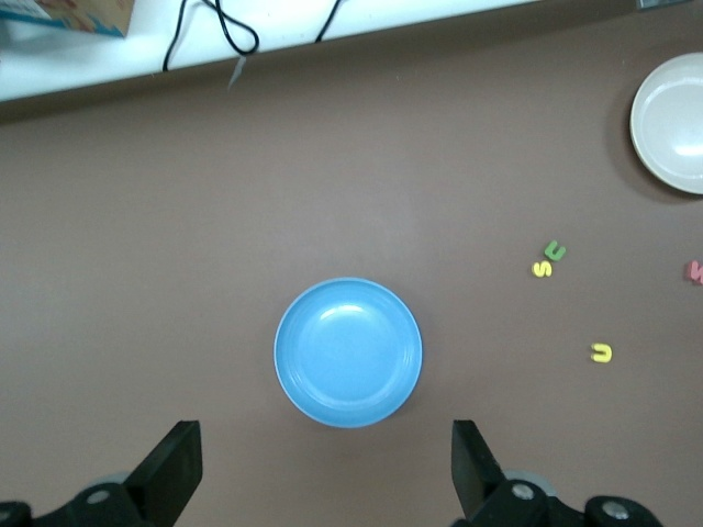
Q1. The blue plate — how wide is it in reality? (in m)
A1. Best guess: 0.196 metres.

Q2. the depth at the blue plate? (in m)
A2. About 0.585 metres from the camera.

